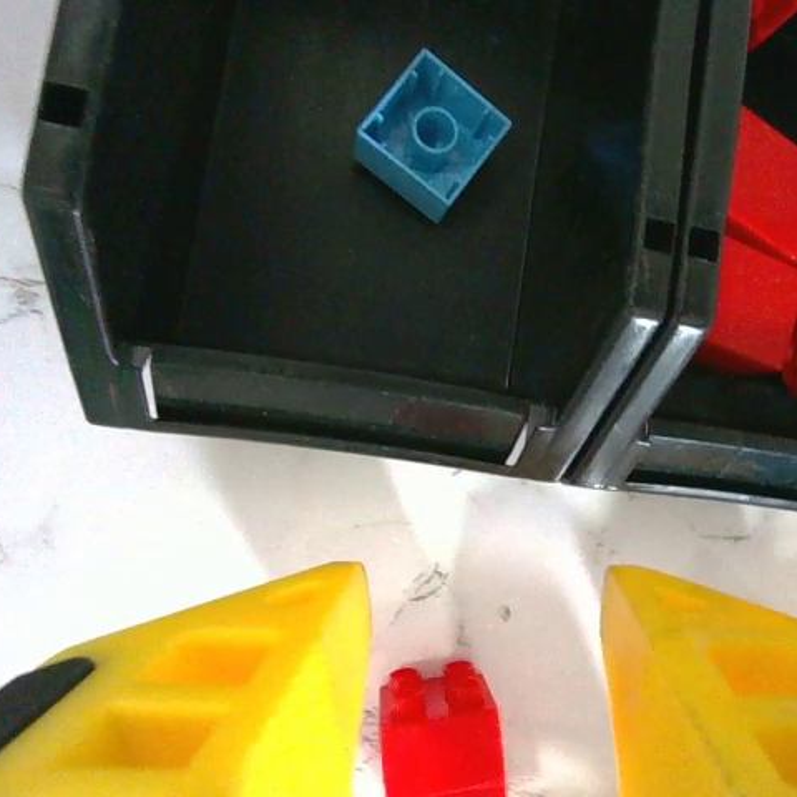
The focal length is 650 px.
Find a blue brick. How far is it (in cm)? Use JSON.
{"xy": [432, 132], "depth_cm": 18.4}
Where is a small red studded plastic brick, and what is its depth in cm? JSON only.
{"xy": [782, 186], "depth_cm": 19.3}
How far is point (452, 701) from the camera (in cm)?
17.2
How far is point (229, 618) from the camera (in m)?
0.07
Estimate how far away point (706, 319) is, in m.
0.14
